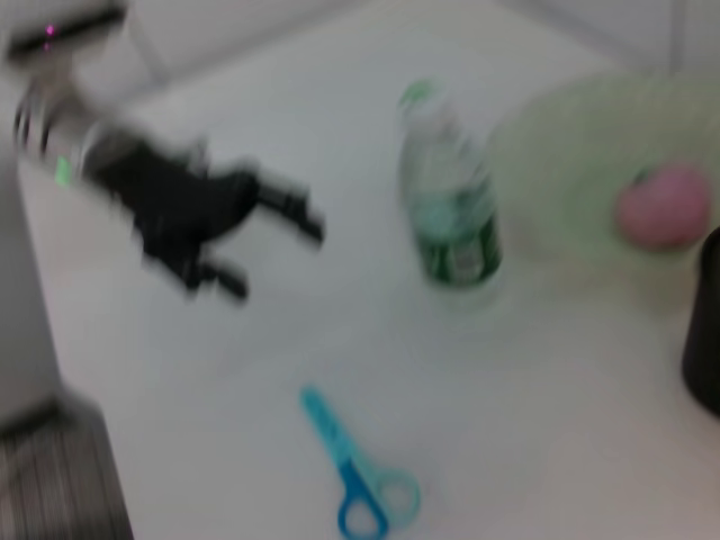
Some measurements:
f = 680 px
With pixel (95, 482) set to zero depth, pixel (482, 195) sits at -92.5 centimeters.
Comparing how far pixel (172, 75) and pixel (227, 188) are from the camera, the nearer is pixel (227, 188).
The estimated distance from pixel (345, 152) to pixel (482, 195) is 21.8 centimeters.
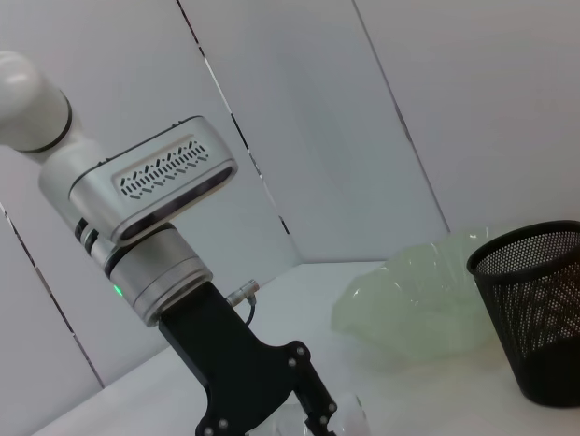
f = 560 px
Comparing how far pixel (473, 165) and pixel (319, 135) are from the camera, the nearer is pixel (473, 165).
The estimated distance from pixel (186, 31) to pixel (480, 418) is 79.4 centimeters.
